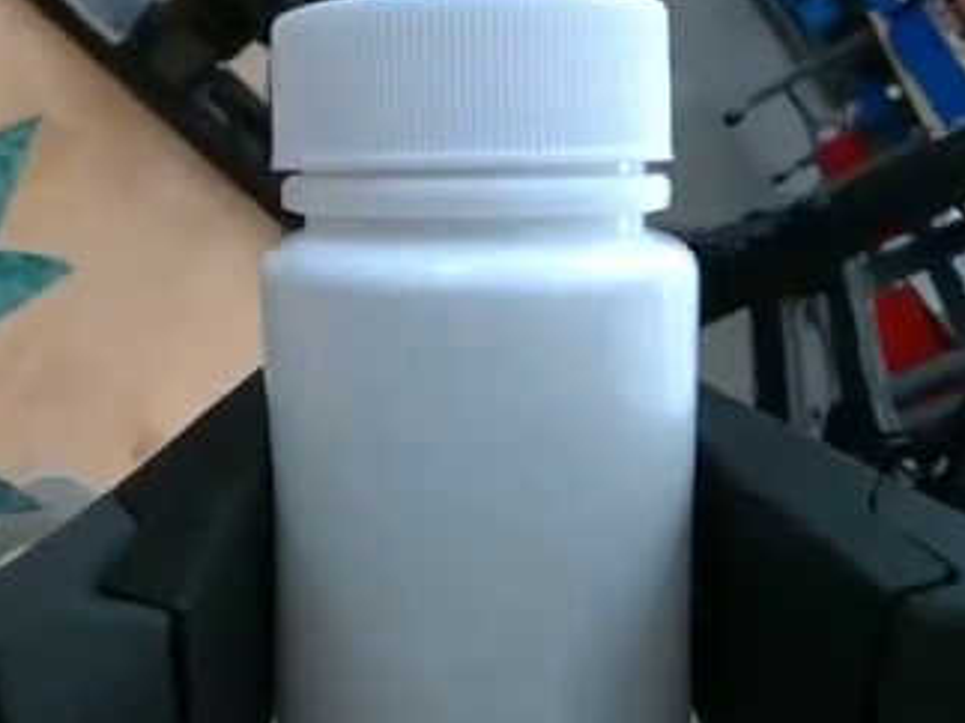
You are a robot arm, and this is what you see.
### At which pixel can you see the white pill bottle, and how far away, in mm?
(479, 336), 75 millimetres

